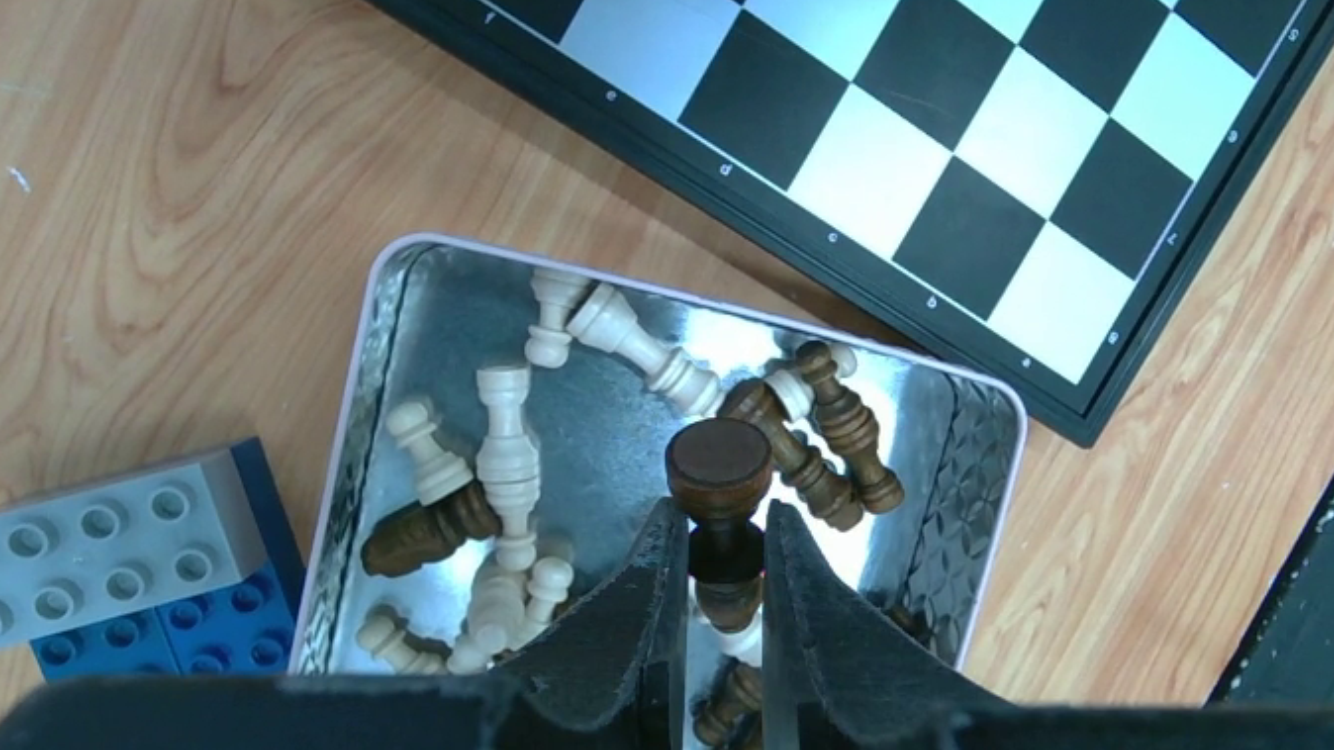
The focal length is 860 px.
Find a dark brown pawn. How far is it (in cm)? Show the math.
Location: (848, 424)
Edges: (799, 347), (896, 505)
Size in pixels = √((896 − 799)² + (505 − 347)²) = 185 px
Real size ≈ 5.7 cm
Distance from the camera = focal length × real size ÷ size in pixels = 860 × 5.7 ÷ 185 = 26.5 cm
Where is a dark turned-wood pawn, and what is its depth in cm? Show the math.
Location: (422, 533)
Edges: (362, 558), (487, 507)
Size in pixels = √((487 − 362)² + (558 − 507)²) = 135 px
Real size ≈ 3.7 cm
Distance from the camera = focal length × real size ÷ size in pixels = 860 × 3.7 ÷ 135 = 23.6 cm
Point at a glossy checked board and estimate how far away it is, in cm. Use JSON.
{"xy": [970, 113], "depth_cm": 24.3}
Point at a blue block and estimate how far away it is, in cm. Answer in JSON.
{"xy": [119, 646], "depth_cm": 22.3}
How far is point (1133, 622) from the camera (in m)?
0.303
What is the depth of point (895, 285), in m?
0.248
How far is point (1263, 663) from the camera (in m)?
0.315
